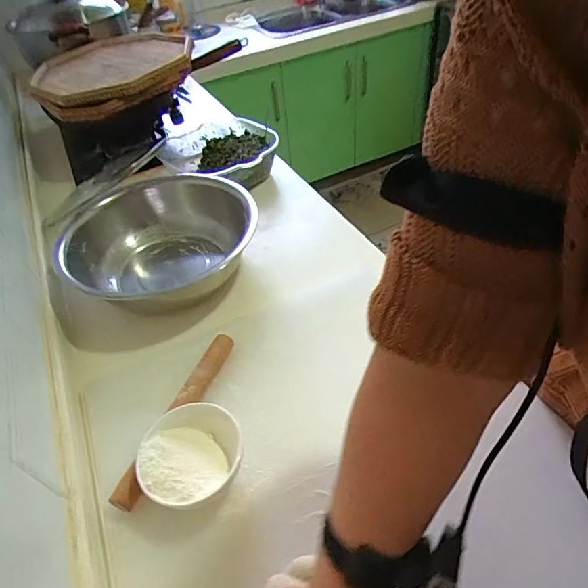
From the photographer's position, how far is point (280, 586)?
0.396 metres

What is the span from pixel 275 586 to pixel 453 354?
0.297 m

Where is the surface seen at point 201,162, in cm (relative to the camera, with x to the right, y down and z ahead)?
(-22.5, -31.9, 103.7)

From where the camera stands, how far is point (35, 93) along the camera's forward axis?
3.371ft

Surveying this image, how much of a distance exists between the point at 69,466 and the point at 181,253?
1.405 ft

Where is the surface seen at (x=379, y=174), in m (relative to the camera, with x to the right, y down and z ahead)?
(0.462, -0.641, 2.298)

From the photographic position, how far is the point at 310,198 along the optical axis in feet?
2.946

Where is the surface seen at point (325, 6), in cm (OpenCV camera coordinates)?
(15.8, -143.0, 212.4)

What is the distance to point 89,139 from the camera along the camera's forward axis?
3.561ft

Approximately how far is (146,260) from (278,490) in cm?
50.5

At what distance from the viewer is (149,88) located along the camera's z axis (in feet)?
3.127

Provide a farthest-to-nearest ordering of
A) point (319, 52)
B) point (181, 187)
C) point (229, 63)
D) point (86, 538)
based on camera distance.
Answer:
point (319, 52) → point (229, 63) → point (181, 187) → point (86, 538)

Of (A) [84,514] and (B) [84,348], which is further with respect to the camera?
(B) [84,348]

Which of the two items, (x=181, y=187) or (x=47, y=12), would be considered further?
(x=47, y=12)

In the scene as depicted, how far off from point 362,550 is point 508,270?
22.4 centimetres

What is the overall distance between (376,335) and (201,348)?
376 millimetres

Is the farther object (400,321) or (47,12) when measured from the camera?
(47,12)

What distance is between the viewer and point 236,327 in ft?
2.096

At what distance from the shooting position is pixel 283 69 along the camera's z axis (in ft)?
5.737

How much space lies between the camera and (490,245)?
228 millimetres

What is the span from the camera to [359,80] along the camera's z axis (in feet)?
6.417

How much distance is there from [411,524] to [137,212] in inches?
28.75

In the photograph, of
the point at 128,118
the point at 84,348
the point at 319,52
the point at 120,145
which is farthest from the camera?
the point at 319,52
